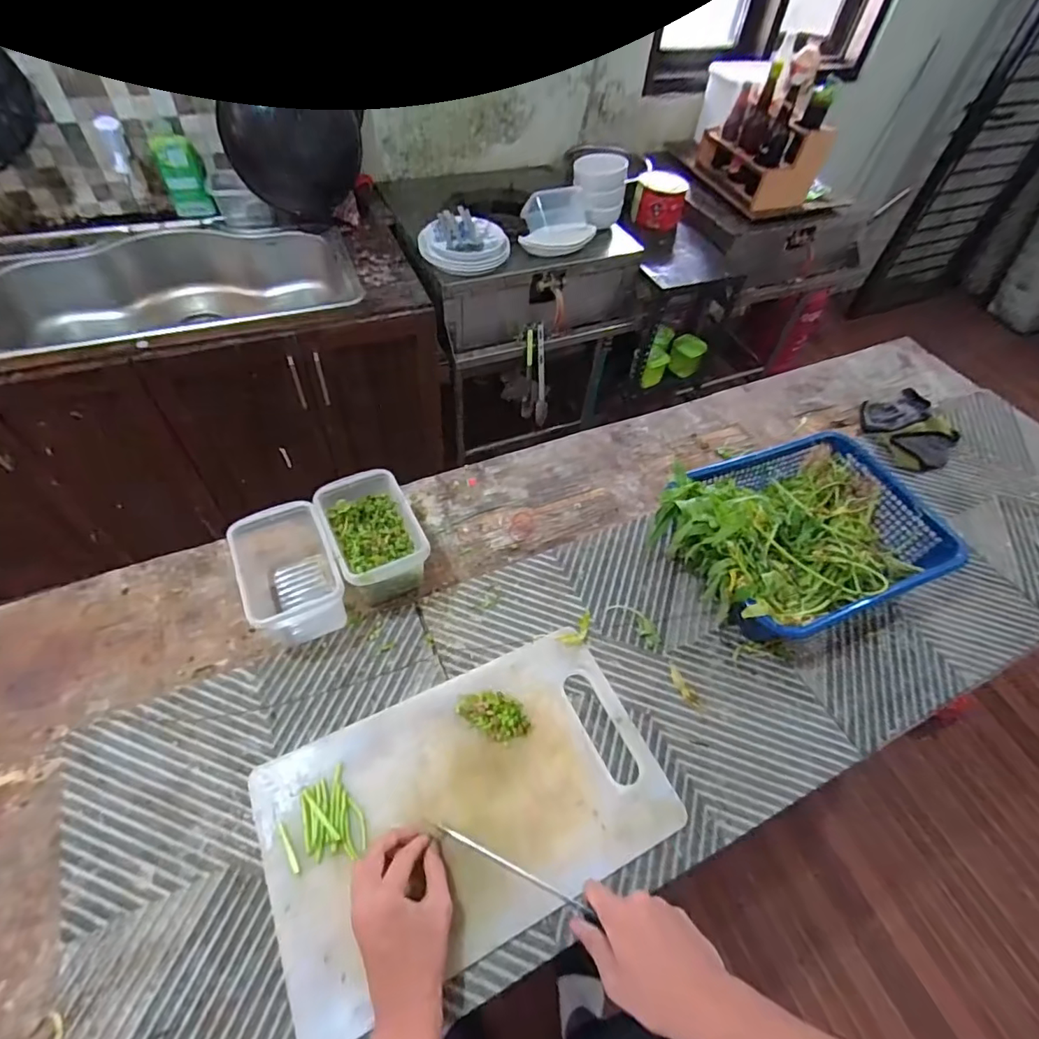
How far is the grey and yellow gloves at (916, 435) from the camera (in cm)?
91.6
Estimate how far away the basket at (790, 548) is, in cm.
71.4
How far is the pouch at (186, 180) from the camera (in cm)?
135.9
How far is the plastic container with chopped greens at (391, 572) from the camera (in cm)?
69.6
